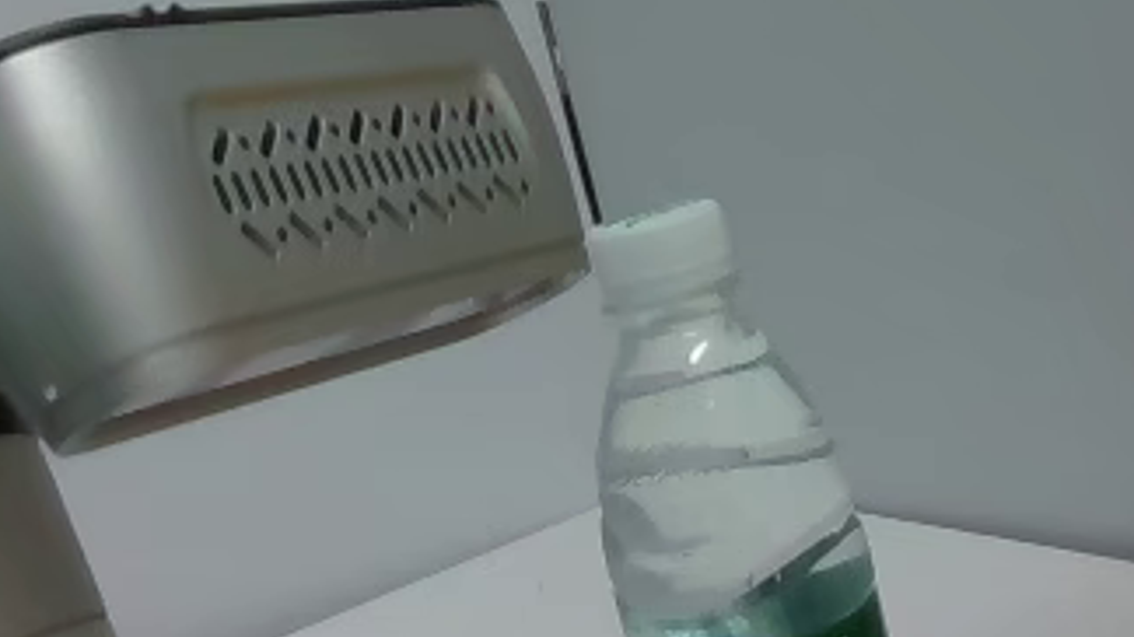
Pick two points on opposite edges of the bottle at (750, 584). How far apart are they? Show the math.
Actual span ~ 5.8 cm
Edges: (622, 617), (869, 555)
Span in the image = sqrt((869 - 622)**2 + (617 - 555)**2) = 255 px
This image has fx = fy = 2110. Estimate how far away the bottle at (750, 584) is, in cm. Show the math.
Depth = focal length * actual span / span in the image = 2110 * 5.8 / 255 = 48.0 cm
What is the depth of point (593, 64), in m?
0.923
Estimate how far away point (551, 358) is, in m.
0.943
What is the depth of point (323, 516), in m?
0.891
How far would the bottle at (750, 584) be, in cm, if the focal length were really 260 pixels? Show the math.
Depth = focal length * actual span / span in the image = 260 * 5.8 / 255 = 5.9 cm
